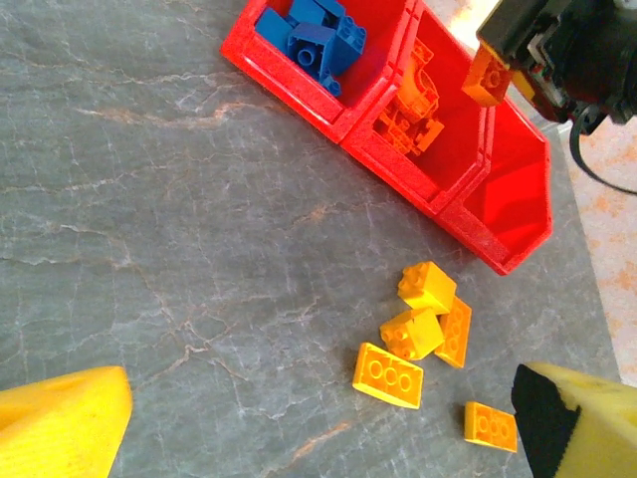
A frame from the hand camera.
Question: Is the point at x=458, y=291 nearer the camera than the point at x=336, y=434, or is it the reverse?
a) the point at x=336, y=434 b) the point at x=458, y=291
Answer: a) the point at x=336, y=434

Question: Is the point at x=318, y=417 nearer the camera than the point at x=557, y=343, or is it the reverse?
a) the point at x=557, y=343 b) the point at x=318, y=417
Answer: b) the point at x=318, y=417

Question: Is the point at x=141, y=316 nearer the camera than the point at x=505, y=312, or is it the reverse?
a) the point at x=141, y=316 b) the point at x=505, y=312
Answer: a) the point at x=141, y=316

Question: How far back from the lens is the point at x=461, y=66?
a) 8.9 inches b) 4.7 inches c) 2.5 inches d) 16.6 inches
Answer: d) 16.6 inches

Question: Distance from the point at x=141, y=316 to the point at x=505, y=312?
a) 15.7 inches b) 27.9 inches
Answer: a) 15.7 inches

